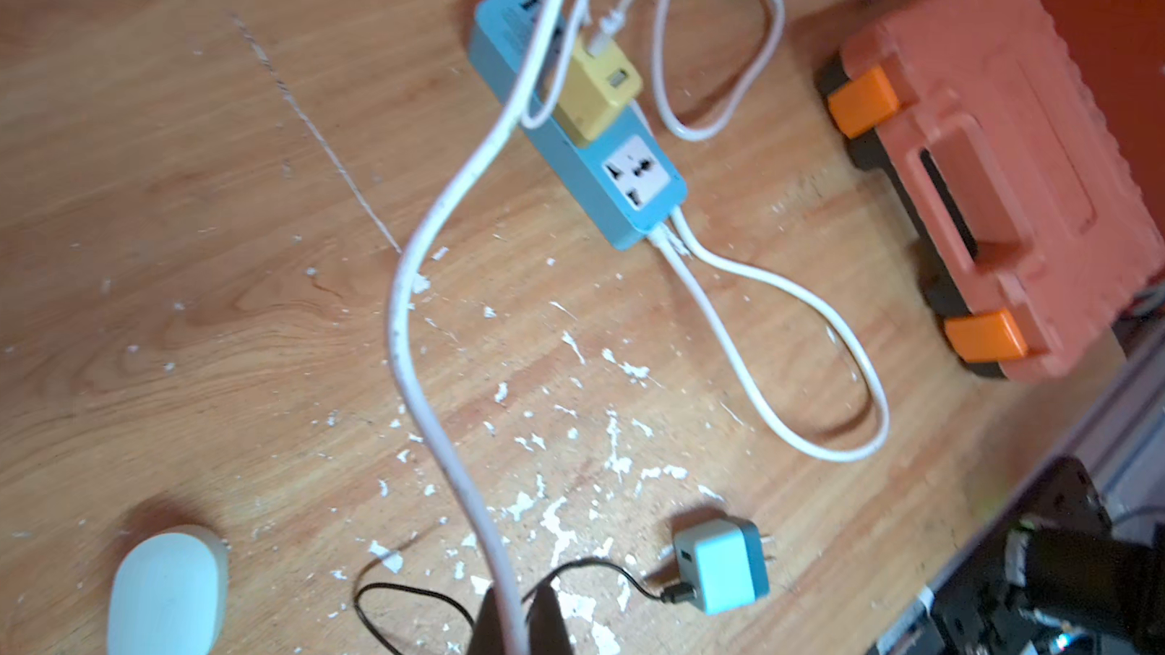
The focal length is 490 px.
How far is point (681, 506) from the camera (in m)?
0.309
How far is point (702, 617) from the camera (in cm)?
30.3
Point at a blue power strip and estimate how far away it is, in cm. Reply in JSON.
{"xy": [622, 179], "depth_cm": 29.1}
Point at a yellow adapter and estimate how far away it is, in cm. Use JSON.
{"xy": [603, 83], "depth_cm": 24.5}
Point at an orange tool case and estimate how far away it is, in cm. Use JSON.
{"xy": [960, 101], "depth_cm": 34.6}
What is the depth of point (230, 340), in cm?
25.1
